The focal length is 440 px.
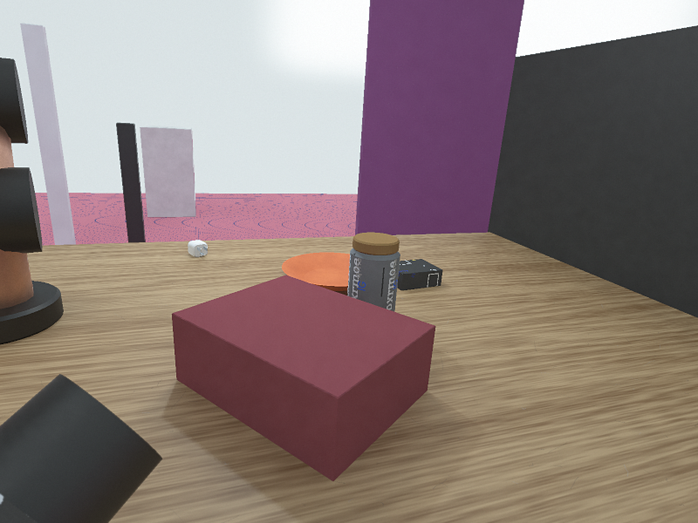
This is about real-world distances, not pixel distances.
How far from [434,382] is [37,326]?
489 mm

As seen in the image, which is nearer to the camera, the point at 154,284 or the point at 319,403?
the point at 319,403

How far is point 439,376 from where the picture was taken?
0.506m

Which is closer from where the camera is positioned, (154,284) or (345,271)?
(154,284)

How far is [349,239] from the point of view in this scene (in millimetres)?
1067

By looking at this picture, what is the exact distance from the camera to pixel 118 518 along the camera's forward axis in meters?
0.307

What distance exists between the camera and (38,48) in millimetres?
2165

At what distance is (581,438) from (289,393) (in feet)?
0.931

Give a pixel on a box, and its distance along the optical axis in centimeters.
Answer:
(418, 275), 76.1 centimeters

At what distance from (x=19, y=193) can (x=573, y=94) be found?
3.288 feet

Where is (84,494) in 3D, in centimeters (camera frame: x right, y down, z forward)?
(-10.0, 8.8, 16.4)

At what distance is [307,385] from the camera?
342 mm

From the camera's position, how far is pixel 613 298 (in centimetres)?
78.0

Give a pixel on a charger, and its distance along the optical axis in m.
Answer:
(197, 248), 0.857 m

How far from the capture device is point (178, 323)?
1.445ft

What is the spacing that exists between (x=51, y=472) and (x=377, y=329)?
307 mm

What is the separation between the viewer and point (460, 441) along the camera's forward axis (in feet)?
1.320

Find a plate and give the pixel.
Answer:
(320, 269)

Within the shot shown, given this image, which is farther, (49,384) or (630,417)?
(630,417)

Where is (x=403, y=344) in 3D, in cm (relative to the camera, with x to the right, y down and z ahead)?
(5.1, 7.8, 40.8)
